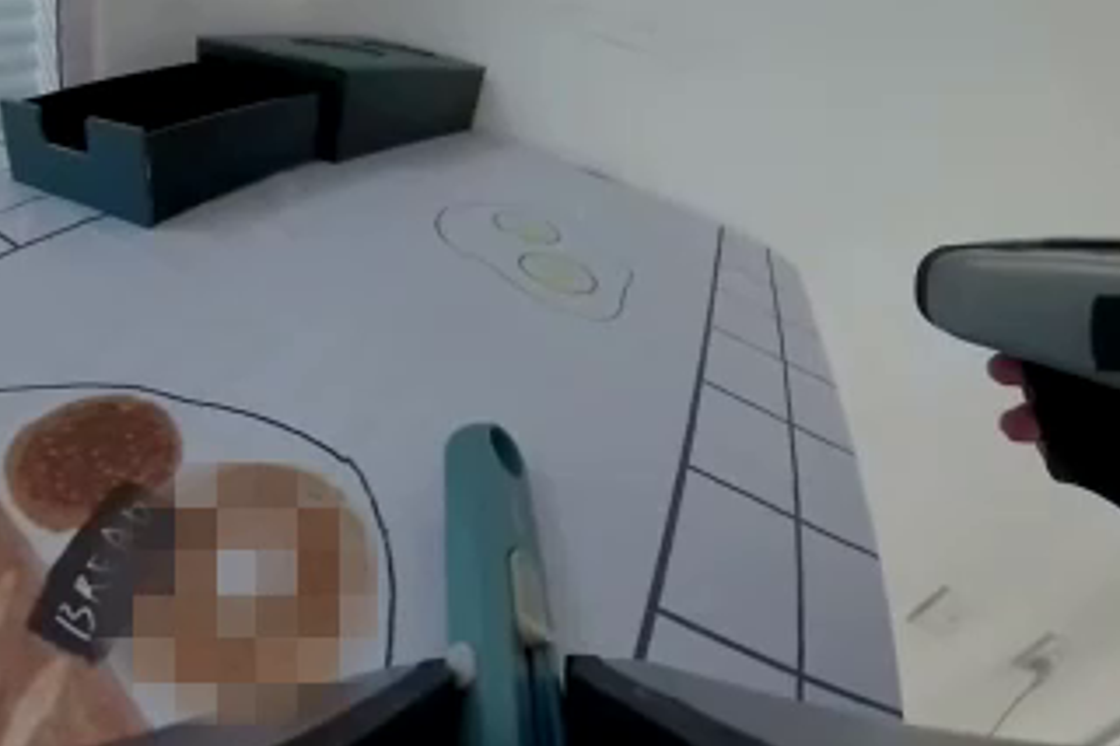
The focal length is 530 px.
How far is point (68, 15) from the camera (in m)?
0.285
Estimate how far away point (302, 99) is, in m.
0.289
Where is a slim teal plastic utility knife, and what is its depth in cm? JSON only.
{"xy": [484, 555], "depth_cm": 11.6}
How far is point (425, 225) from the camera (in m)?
0.293
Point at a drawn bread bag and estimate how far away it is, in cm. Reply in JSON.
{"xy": [36, 576], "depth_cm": 9.9}
